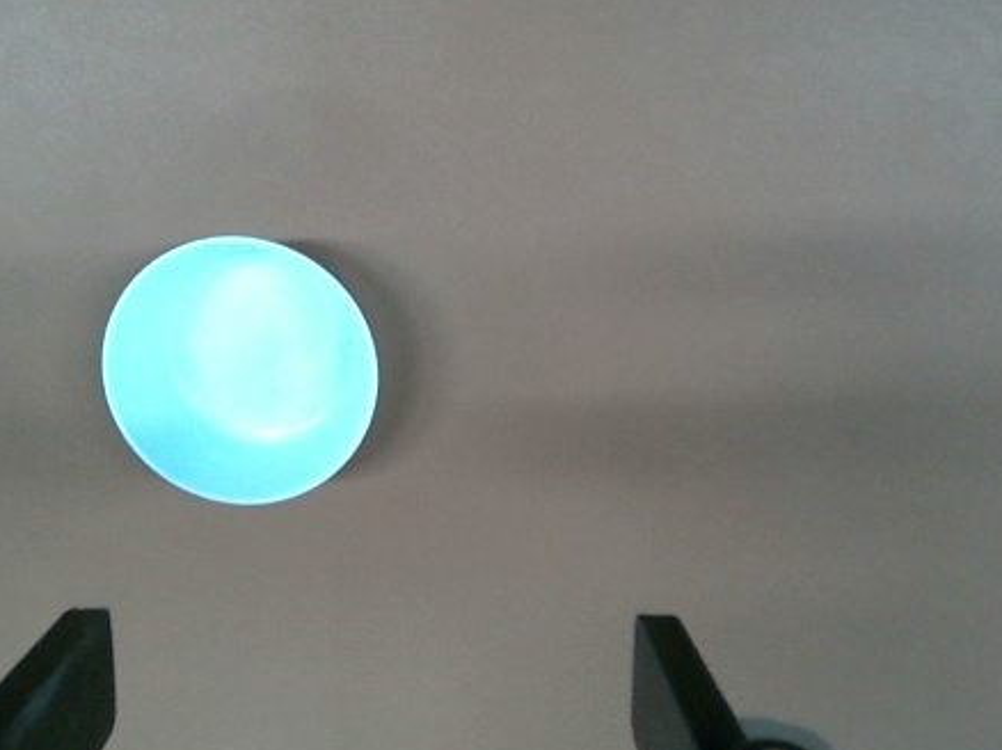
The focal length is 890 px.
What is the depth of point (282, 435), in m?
0.419
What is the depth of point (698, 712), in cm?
11.7
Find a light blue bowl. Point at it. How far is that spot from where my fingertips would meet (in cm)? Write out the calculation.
Where the fingertips would meet: pixel (382, 634), depth ≈ 16.4 cm
Light blue bowl: pixel (239, 348), depth ≈ 41.3 cm
Ahead = object depth − fingertip depth = 41.3 − 16.4 = 24.9 cm
Right of the fingertips ≈ -8.3 cm
Down from the fingertips ≈ -4.3 cm
Distance = √(ahead² + right² + down²) = √(24.9² + (-8.3)² + (-4.3)²) = 26.6 cm
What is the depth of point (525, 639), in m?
0.452
